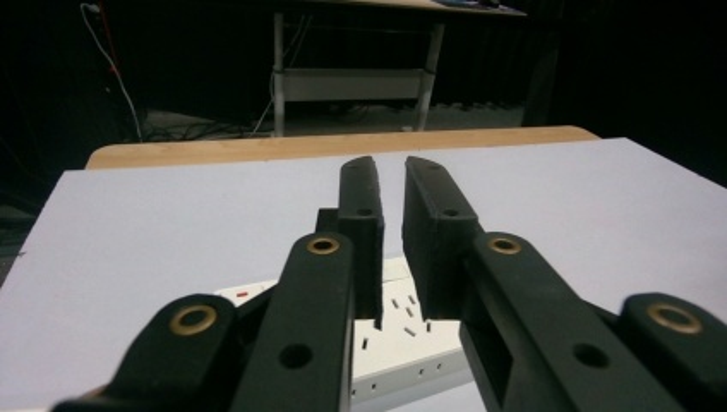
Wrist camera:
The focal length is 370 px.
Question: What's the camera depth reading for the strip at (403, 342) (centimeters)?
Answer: 23cm

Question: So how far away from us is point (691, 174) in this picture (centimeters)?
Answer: 57cm

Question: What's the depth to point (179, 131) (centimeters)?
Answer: 185cm

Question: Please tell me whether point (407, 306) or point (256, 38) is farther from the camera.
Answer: point (256, 38)

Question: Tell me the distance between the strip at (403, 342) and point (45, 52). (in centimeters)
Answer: 147cm

